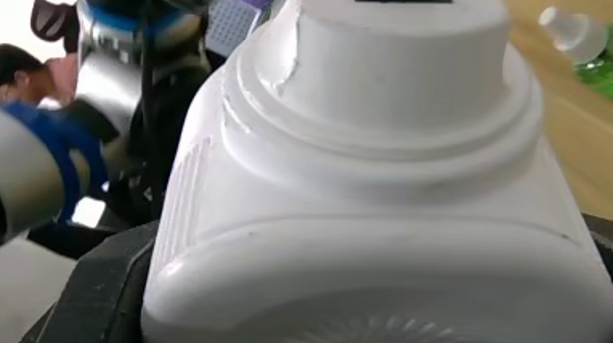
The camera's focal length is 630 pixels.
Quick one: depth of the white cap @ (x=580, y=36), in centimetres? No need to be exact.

41 centimetres.

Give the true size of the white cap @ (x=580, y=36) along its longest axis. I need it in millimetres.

48 millimetres.

